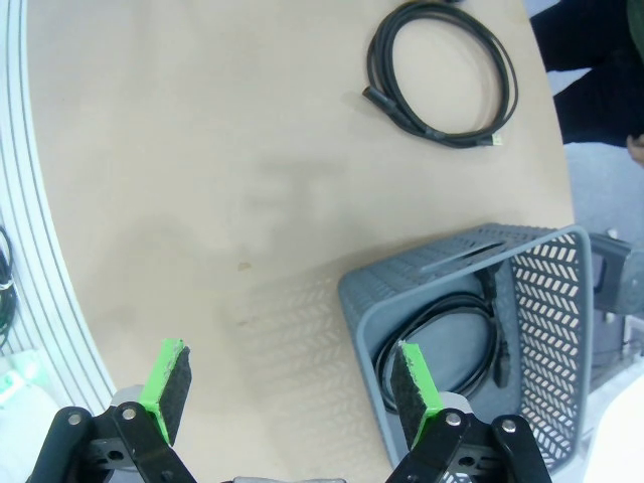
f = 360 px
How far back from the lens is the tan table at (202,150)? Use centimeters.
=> 32.5 cm
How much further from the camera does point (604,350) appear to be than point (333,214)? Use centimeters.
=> 114.8 cm
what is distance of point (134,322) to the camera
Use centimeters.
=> 34.1 cm
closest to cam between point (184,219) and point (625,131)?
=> Point (184,219)
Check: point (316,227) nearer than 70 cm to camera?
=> Yes
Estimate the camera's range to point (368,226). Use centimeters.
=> 36.0 cm
